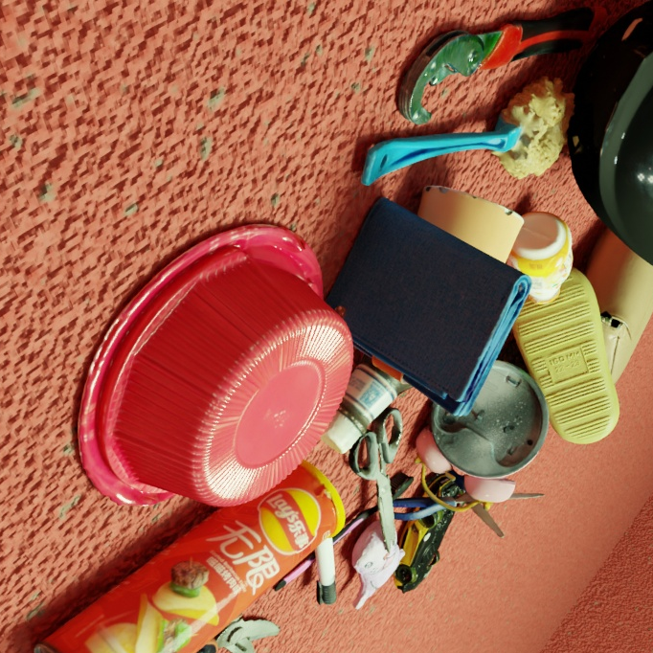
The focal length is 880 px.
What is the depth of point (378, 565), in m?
0.895
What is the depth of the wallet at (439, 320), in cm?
59.1
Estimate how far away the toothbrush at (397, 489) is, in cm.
85.0
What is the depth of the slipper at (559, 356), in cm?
93.5
